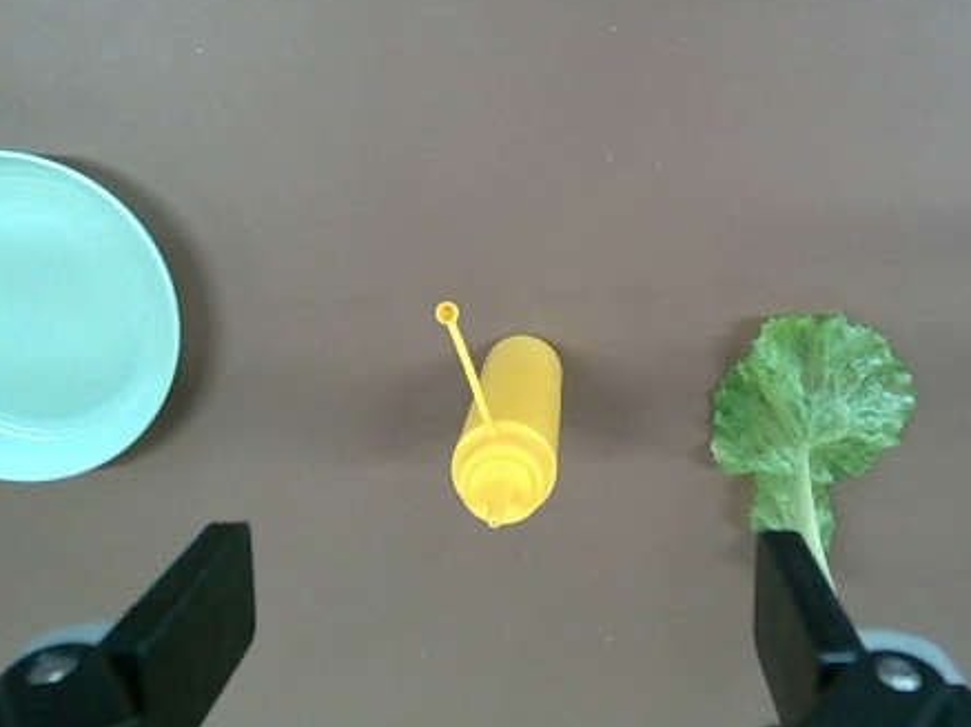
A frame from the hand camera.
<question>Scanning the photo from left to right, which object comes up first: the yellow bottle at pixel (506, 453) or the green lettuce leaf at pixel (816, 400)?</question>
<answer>the yellow bottle</answer>
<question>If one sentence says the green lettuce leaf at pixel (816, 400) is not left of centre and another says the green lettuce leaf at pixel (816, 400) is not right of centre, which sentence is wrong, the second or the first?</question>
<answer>the second</answer>
